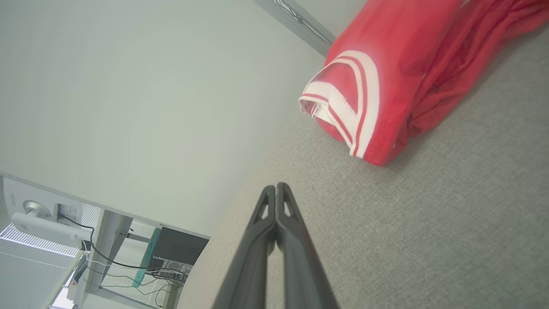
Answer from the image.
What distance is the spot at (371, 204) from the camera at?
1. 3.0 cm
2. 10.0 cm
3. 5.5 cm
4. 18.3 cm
4
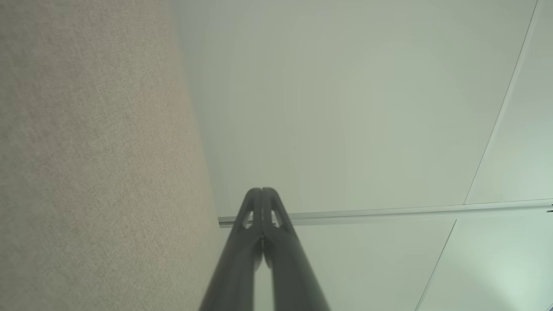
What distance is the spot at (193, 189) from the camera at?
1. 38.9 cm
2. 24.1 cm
1
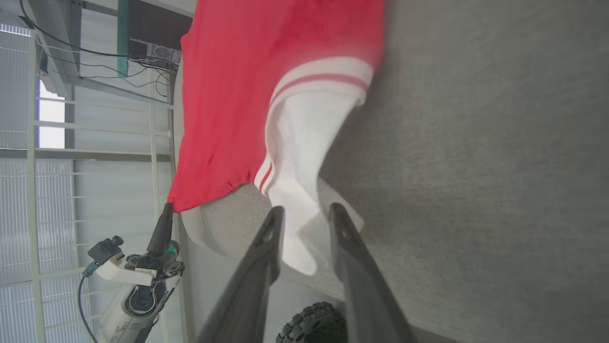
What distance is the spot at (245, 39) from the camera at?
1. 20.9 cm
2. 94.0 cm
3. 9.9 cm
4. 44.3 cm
1
